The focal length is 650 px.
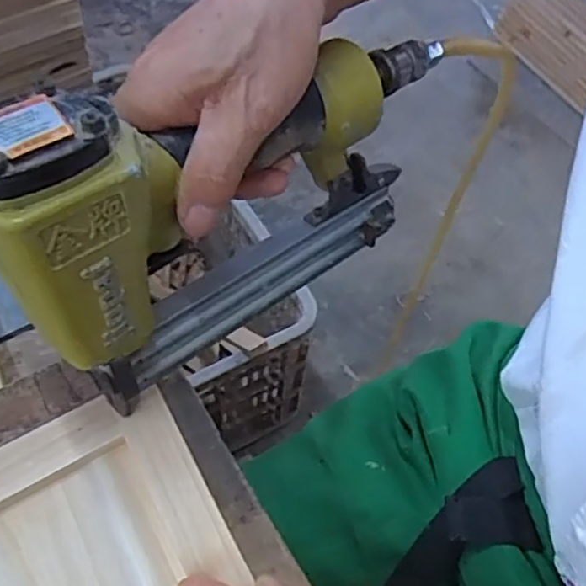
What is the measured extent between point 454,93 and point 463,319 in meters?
0.630

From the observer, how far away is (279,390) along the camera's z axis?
0.981 meters

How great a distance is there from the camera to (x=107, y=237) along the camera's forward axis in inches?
9.37

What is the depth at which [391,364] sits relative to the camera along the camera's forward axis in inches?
45.26

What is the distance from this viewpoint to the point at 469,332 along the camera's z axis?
472 mm

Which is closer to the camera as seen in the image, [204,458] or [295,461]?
[204,458]

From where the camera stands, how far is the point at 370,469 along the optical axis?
0.410 meters

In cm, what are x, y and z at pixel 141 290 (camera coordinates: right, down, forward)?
(-6.3, -0.1, 26.5)

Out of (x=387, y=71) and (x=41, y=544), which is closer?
(x=41, y=544)

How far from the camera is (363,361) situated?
1162 mm

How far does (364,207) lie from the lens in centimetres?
38.9

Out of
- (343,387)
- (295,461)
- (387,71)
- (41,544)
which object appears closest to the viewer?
(41,544)

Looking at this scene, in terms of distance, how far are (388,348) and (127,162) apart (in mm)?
984

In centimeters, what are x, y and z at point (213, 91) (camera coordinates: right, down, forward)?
(-3.1, -7.9, 25.3)

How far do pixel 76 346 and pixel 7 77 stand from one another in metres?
0.288

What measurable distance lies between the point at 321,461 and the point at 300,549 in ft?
0.185

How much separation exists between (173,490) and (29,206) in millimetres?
170

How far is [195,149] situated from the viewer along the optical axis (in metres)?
0.260

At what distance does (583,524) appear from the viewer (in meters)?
0.256

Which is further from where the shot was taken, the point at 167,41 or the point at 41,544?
the point at 41,544

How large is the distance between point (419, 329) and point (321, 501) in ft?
2.706

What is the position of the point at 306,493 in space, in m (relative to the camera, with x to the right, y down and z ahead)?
(0.008, 0.125, 0.400)

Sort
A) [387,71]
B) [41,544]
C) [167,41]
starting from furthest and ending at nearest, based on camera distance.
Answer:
[387,71]
[41,544]
[167,41]
